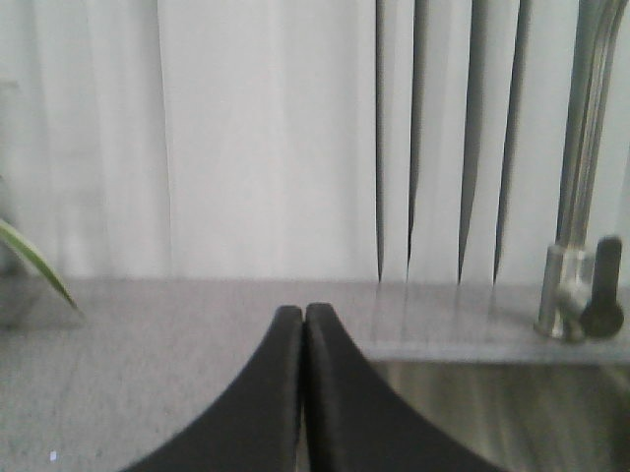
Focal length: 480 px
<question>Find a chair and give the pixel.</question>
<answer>I can't see the chair here.</answer>
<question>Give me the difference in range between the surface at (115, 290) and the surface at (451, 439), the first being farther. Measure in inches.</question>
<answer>Roughly 21 in.</answer>
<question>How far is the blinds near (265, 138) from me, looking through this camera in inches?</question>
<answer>About 24 in.</answer>
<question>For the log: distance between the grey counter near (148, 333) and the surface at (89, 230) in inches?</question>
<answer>9 in</answer>
